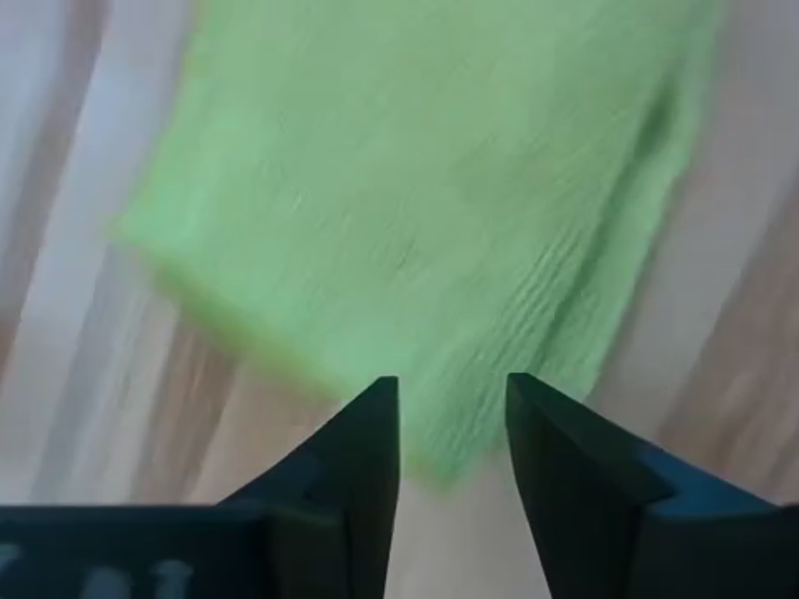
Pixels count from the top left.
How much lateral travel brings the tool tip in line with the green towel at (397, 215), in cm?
Left by 1.1 centimetres.
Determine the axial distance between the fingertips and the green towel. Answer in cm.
About 7.6 centimetres.
